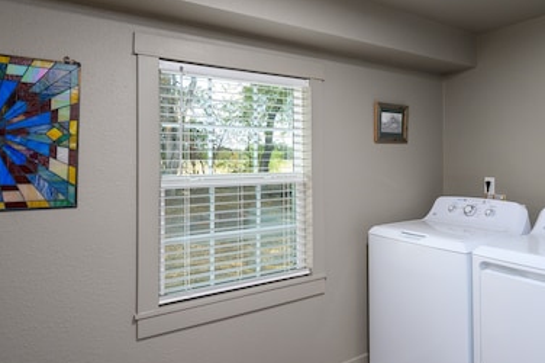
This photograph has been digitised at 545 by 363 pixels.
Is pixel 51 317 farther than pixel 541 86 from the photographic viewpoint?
No

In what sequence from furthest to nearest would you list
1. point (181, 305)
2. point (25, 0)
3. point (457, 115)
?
point (457, 115), point (181, 305), point (25, 0)

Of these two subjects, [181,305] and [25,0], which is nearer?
[25,0]

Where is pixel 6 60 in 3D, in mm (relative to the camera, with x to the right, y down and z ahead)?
(-1079, -502, 1606)

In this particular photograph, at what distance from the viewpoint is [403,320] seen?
226 cm

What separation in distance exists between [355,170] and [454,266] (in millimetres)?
903

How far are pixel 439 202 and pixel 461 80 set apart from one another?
3.42ft

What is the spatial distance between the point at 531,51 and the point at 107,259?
290 centimetres

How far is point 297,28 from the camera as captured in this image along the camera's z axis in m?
2.00

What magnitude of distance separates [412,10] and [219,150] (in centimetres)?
155

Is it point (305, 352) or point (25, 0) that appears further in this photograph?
point (305, 352)

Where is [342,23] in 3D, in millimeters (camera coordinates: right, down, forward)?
(416, -921, 2117)

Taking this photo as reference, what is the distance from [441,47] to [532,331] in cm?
188

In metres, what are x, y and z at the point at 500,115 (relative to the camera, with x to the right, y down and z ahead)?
(1.70, -0.49, 2.64)

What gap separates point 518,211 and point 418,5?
4.63 feet

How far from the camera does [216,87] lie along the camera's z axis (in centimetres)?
208

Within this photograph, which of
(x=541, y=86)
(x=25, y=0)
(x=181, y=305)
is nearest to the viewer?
(x=25, y=0)

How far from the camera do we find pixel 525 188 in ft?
8.28

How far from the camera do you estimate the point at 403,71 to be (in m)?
2.80

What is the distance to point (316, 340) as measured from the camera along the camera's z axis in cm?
245

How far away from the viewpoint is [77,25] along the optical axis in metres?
1.74

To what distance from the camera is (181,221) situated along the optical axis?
80.3 inches

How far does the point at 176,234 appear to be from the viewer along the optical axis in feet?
6.66
